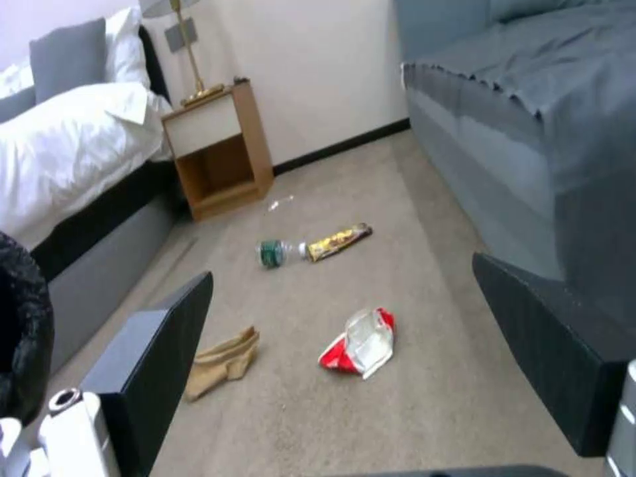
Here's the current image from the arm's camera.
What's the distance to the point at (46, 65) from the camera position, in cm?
About 153 cm.
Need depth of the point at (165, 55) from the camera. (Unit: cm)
183 cm, roughly.
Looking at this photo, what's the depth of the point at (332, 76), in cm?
Estimated at 181 cm.
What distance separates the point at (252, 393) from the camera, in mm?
Around 660 mm.
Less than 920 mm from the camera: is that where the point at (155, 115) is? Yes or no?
no
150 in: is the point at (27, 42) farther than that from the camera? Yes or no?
no
